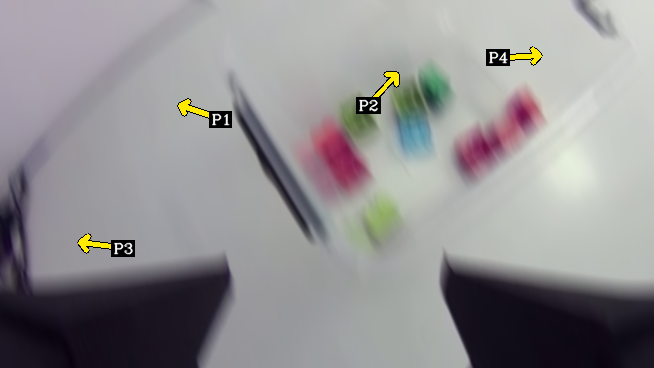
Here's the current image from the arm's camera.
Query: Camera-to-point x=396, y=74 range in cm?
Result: around 35 cm
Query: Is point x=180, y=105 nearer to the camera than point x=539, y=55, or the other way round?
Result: point x=539, y=55
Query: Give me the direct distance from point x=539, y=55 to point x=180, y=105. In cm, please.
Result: around 47 cm
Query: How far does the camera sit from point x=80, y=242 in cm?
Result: around 41 cm
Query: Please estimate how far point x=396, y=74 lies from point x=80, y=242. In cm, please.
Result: around 51 cm
